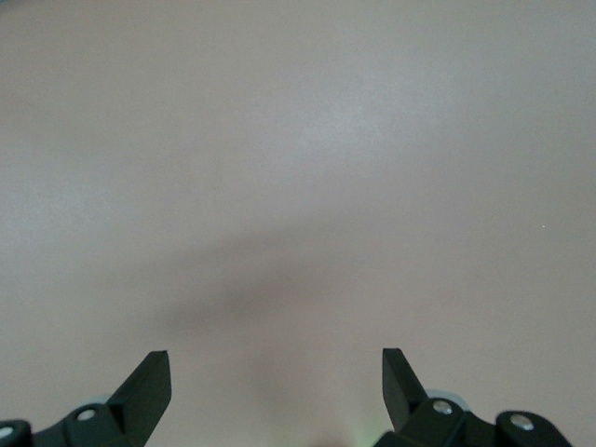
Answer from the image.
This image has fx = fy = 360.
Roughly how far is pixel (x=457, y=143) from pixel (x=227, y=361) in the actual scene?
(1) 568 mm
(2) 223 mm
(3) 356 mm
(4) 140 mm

(1)

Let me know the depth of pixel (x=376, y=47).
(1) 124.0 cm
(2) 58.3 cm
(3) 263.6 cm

(2)

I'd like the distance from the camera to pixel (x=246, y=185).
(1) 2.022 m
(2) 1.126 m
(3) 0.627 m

(3)

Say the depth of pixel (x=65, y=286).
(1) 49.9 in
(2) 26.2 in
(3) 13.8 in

(2)

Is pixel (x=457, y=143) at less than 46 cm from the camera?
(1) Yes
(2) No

(2)

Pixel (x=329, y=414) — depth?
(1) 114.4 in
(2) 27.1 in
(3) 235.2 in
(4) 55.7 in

(2)

